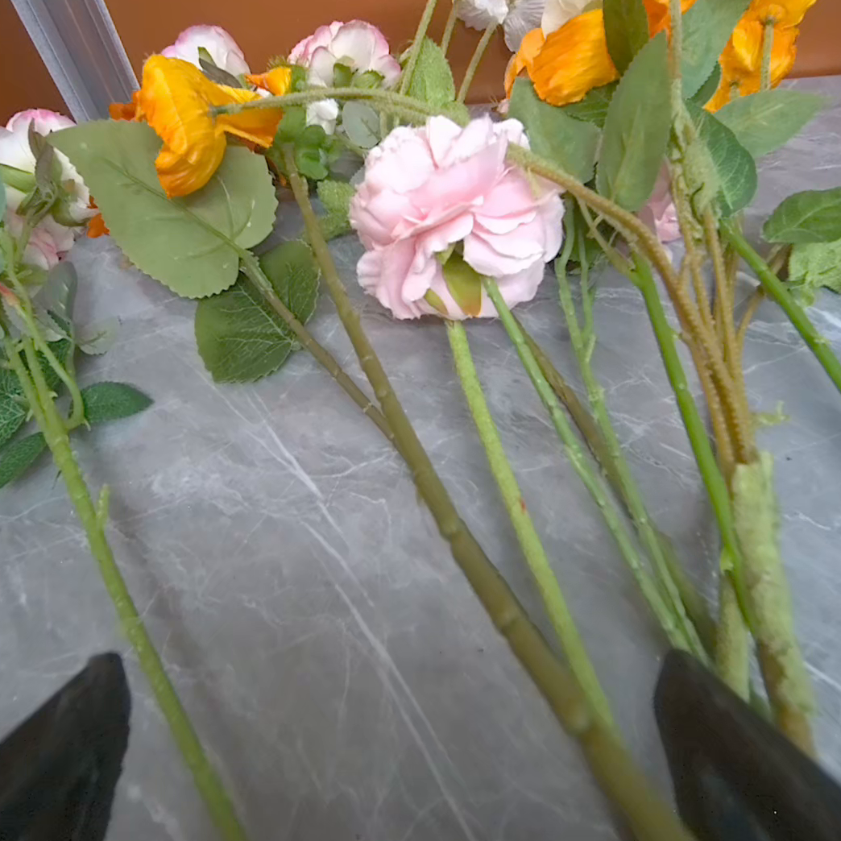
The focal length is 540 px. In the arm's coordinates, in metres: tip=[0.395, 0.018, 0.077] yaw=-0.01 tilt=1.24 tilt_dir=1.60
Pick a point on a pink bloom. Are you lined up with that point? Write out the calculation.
Pink bloom: pixel (442, 192)
Where the gripper would land, going straight down: (418, 766)
Offset right in the image ≈ 0.020 m
Offset up in the image ≈ 0.129 m
Image right, in the arm's axes = (cos(yaw), sin(yaw)) = (cos(-0.01), sin(-0.01)) = (1.000, -0.010)
Image up, in the arm's axes = (-sin(yaw), cos(yaw)) = (0.010, 1.000)
Move = offset right × image right + offset up × image up = 0.020 × (1.000, -0.010) + 0.129 × (0.010, 1.000) = (0.021, 0.129) m
New position = tip + move = (0.395, 0.018) + (0.021, 0.129) = (0.416, 0.147) m
Distance to move = √(0.021² + 0.129²) = 0.131 m
Lined up (within 0.02 m)? 0.131 ≥ 0.02, so no
